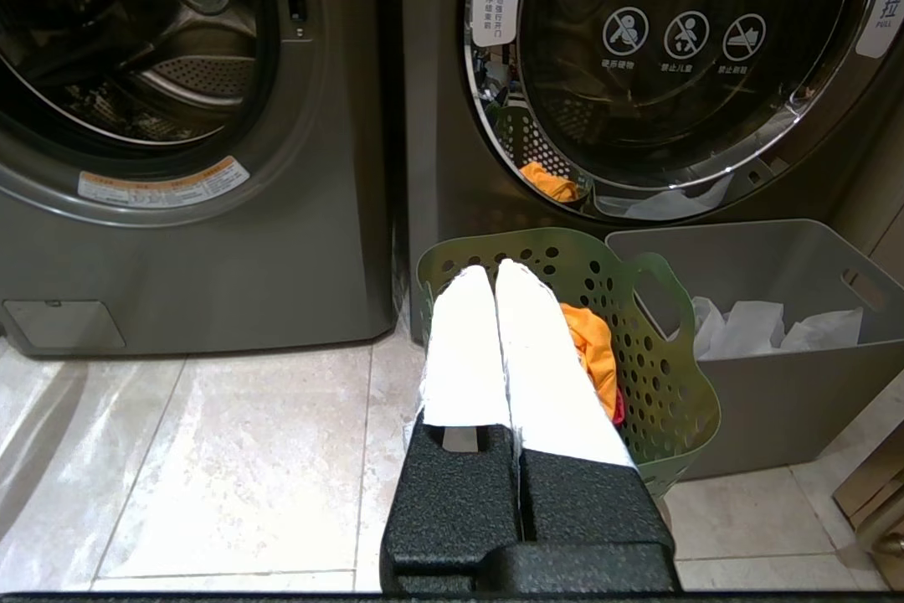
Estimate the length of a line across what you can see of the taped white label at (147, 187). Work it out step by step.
Actual size ~ 24.8 cm
Endpoints: (80, 194), (249, 177)
Apparent size = sqrt((249 - 80)**2 + (194 - 177)**2) = 170 px
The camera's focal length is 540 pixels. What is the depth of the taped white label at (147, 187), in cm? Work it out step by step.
Depth = focal length * actual size / apparent size = 540 * 24.8 / 170 = 78.8 cm
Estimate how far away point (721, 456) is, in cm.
79.0
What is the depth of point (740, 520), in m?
0.79
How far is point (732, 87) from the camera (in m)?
0.71
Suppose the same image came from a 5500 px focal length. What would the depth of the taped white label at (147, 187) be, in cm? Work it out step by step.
Depth = focal length * actual size / apparent size = 5500 * 24.8 / 170 = 802.4 cm
